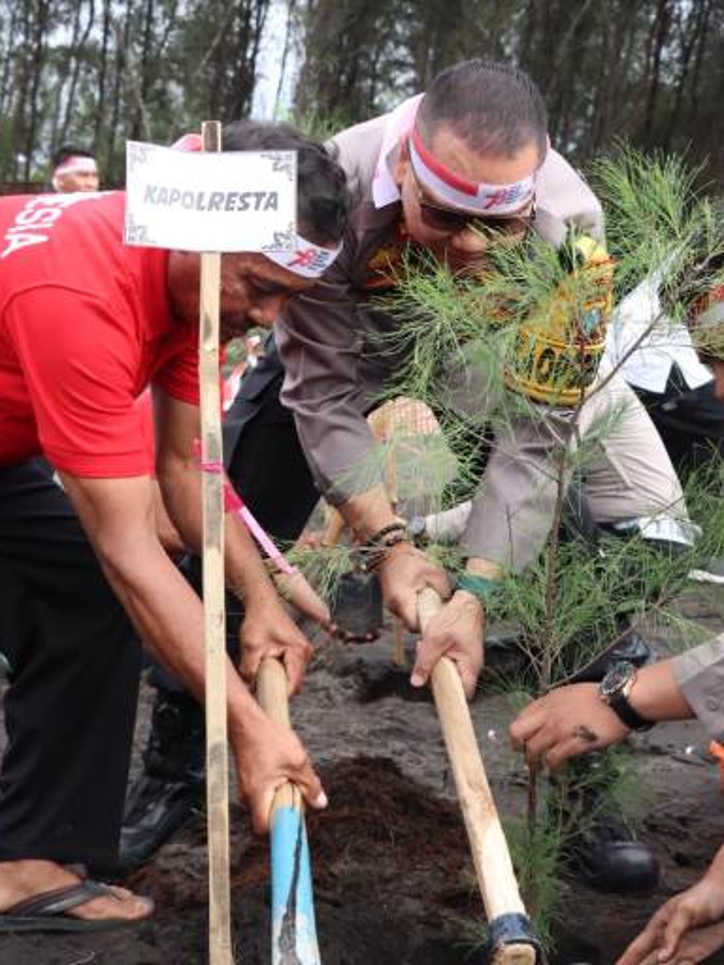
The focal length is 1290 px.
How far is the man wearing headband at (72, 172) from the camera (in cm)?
815.6
